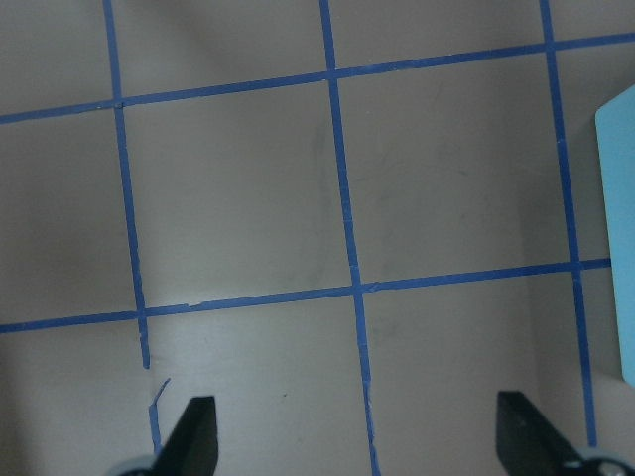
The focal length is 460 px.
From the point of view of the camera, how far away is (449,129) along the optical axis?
50.3 centimetres

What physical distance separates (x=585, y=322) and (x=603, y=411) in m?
0.100

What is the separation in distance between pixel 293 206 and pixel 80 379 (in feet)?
1.037

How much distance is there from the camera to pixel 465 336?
0.508m

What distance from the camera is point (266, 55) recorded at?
510 millimetres

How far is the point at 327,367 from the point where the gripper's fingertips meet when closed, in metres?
0.367

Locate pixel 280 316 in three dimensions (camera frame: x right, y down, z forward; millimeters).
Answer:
(-44, 88, 517)

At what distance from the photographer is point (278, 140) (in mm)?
512

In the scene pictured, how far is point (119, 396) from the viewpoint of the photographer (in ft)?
1.736

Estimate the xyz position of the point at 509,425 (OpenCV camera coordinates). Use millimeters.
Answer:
(56, 55, 135)

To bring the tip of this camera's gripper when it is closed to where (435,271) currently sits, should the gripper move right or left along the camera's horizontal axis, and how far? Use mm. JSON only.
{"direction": "right", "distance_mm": 115}

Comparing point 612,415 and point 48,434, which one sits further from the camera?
point 48,434

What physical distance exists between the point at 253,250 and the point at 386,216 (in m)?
0.153

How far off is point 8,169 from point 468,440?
0.606 m

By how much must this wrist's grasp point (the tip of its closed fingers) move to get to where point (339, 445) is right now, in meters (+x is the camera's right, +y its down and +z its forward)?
(0.011, 0.176, 0.358)

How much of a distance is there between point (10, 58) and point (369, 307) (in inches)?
19.66

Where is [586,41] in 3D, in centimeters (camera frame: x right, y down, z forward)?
(28.7, -21.2, 49.3)

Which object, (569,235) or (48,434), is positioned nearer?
(569,235)

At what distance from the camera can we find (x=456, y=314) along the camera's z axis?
0.508 metres

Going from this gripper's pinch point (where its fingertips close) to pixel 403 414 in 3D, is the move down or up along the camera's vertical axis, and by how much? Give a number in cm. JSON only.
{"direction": "down", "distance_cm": 13.8}

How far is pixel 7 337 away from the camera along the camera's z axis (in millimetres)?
534

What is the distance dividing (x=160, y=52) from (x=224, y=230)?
213mm

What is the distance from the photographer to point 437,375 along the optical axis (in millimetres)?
510

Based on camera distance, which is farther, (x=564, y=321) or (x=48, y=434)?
(x=48, y=434)

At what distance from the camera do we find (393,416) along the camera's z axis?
0.514 meters
